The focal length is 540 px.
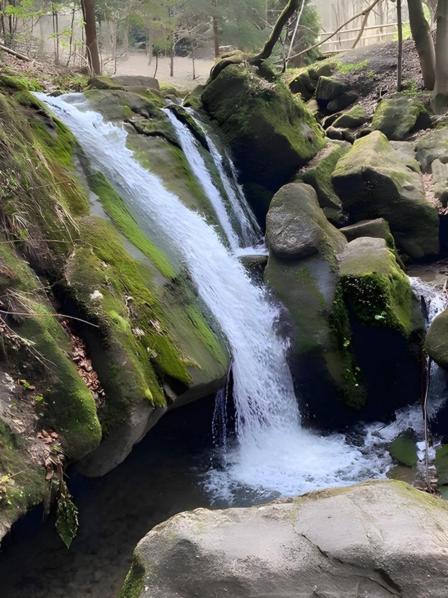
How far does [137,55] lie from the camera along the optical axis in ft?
101

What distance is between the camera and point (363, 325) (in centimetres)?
716

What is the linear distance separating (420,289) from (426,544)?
576cm

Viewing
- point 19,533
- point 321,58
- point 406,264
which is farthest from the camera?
point 321,58

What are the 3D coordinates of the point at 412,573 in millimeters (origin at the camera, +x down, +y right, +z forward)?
(1445, 996, 2867)

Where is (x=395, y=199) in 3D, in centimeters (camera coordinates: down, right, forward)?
(-178, 309, 958)

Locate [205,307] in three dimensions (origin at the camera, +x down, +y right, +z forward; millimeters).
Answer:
(106, -229, 6832)

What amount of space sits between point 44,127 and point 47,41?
16.8 metres

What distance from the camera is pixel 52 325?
15.7 ft

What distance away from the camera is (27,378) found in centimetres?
443

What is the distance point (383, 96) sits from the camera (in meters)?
14.5

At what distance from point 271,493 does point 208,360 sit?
1.57 meters

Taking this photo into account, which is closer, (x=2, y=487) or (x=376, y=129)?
(x=2, y=487)

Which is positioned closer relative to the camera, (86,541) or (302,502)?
(302,502)

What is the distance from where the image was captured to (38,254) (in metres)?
5.20

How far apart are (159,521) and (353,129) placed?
11.5m

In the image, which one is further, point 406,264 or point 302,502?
point 406,264

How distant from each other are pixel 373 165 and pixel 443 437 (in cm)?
528

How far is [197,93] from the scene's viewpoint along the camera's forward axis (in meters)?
11.7

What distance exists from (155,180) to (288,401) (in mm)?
3894

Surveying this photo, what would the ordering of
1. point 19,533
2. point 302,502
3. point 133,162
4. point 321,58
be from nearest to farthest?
point 302,502, point 19,533, point 133,162, point 321,58

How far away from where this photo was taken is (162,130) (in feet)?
30.5

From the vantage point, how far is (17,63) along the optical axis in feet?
44.5
